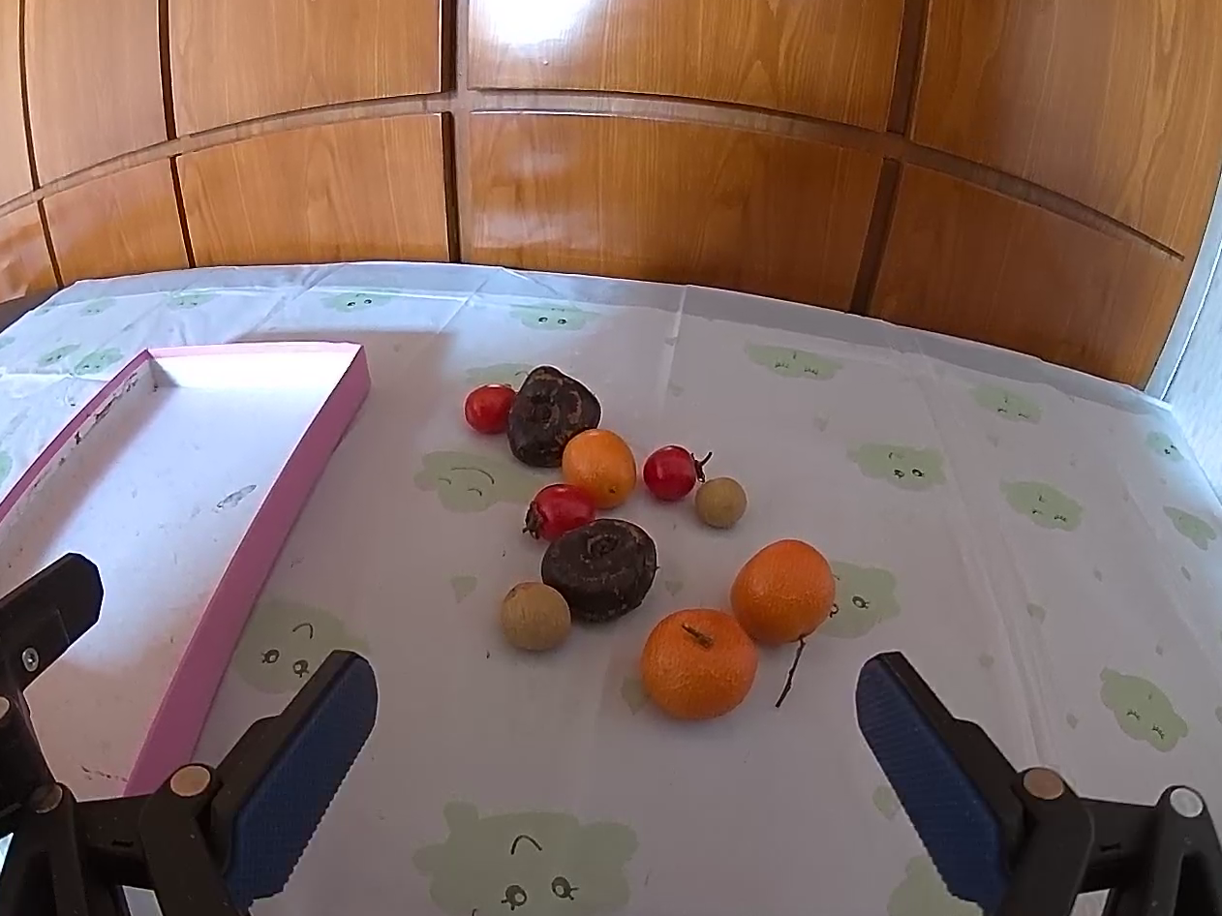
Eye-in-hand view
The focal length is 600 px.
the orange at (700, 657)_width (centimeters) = 3.9
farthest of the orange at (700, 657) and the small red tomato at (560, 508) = small red tomato
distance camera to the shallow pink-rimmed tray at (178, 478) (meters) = 0.263
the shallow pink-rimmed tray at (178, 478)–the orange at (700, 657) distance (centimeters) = 28.4
